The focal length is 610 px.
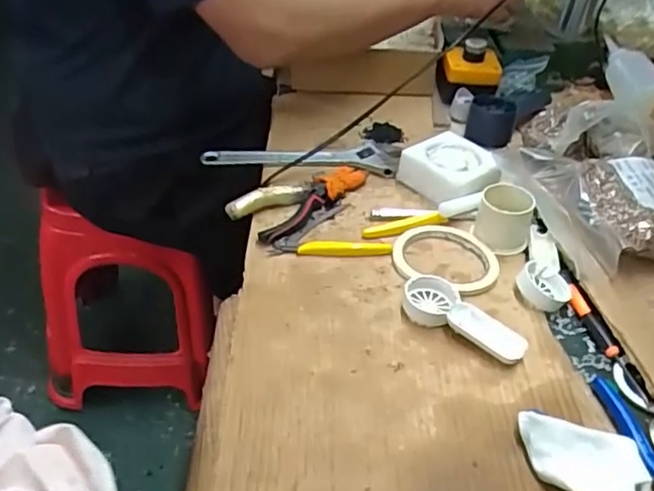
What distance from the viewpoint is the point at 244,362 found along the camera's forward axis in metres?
0.492

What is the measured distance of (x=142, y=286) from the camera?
139.2cm

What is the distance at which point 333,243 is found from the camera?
1.954 ft

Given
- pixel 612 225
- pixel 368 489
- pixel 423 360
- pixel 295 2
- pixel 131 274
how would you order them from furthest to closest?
1. pixel 131 274
2. pixel 295 2
3. pixel 612 225
4. pixel 423 360
5. pixel 368 489

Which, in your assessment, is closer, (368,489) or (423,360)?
(368,489)

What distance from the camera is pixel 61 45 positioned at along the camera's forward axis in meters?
0.785

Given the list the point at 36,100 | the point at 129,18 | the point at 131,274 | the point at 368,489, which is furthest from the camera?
the point at 131,274

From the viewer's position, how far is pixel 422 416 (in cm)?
45.9

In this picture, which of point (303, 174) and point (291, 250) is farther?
point (303, 174)

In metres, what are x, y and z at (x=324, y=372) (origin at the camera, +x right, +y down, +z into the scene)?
(-0.002, 0.101, 0.485)

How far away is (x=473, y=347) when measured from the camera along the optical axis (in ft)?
1.669

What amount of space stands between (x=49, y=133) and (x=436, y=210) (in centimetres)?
55.7

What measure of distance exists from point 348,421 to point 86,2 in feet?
2.071

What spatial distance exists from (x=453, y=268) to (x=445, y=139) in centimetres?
17.0

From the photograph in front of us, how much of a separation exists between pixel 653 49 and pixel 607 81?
143mm

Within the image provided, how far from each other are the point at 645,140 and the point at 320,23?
0.371 metres

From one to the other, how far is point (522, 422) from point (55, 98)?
2.308 ft

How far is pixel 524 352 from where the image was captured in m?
0.493

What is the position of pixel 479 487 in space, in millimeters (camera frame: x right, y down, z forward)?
(104, 165, 419)

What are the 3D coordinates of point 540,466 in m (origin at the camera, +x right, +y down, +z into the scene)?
(0.147, 0.153, 0.423)

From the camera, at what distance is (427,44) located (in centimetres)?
88.1

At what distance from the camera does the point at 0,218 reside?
4.865ft

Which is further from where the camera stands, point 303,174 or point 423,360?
point 303,174
